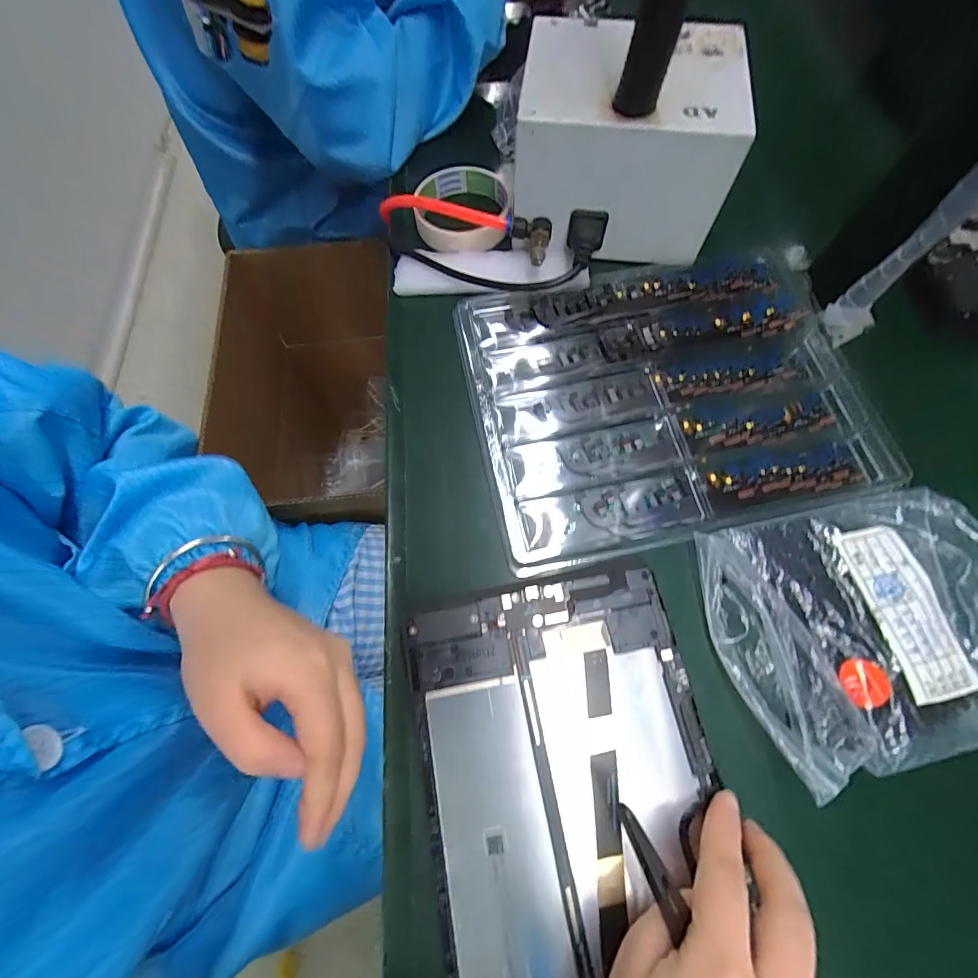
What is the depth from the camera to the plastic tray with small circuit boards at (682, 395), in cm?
32.3
